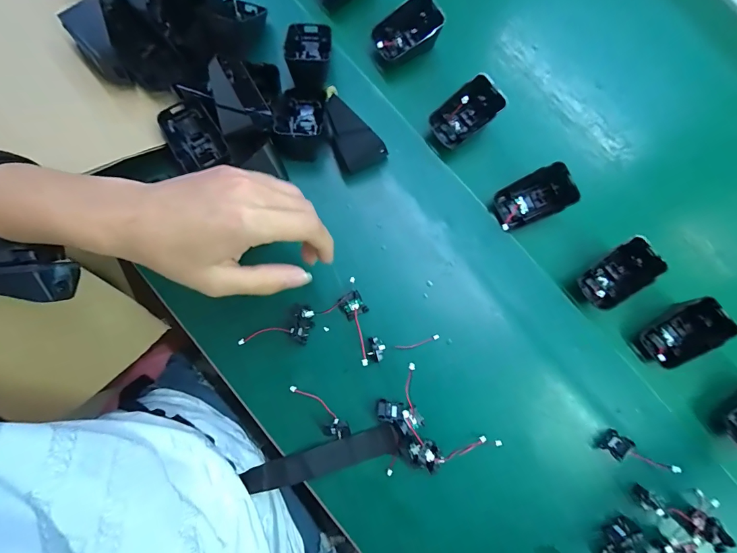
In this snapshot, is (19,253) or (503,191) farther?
(503,191)

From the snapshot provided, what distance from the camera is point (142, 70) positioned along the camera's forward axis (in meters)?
0.349

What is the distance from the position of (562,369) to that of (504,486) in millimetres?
121

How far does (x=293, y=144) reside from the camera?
1.135 feet

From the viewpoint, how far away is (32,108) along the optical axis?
0.401 metres

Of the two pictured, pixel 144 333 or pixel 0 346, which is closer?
pixel 0 346

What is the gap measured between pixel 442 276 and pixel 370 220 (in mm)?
90

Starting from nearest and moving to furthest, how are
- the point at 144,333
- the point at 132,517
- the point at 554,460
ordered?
the point at 132,517 < the point at 554,460 < the point at 144,333

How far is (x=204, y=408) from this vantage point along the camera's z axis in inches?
17.34

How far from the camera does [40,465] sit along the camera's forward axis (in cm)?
27.2

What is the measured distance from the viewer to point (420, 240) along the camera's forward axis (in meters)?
0.359

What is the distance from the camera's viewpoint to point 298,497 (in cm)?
43.6

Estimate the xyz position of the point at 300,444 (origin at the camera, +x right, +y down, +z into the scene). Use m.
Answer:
(-0.062, 0.153, 0.334)

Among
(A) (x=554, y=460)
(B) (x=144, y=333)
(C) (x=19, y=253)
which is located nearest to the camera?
(C) (x=19, y=253)

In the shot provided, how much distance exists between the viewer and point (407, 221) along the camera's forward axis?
36.1 centimetres

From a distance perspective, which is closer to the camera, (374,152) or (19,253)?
(19,253)

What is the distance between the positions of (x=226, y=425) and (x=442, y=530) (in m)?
0.259

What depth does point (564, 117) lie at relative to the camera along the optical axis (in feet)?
1.293

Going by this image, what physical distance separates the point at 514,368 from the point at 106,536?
36.3cm

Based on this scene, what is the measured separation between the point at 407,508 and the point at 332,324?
0.576 feet

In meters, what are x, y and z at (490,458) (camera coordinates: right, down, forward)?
(0.109, 0.163, 0.329)

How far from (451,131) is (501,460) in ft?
1.044

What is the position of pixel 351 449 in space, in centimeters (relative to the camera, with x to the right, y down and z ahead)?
(-1.6, 15.7, 33.4)
